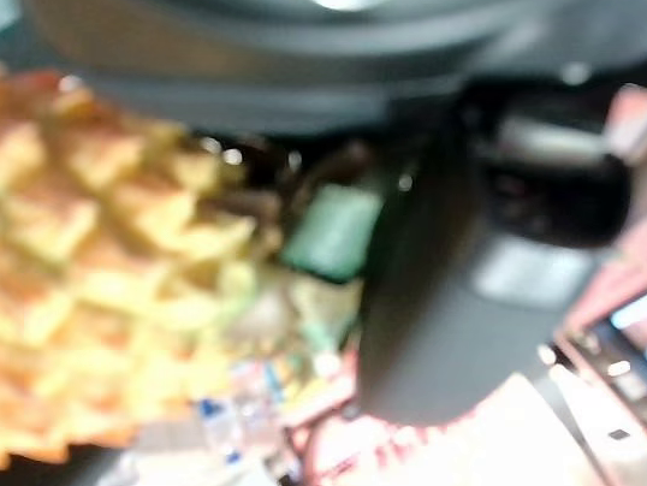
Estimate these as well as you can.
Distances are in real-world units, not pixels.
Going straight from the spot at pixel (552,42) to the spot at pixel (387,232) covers 0.043 meters.
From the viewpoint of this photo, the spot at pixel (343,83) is 0.055 meters away.
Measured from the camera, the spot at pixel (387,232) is 0.080 meters away.
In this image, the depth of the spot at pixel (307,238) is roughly 0.088 meters.
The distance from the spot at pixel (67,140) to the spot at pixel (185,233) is 0.031 meters.
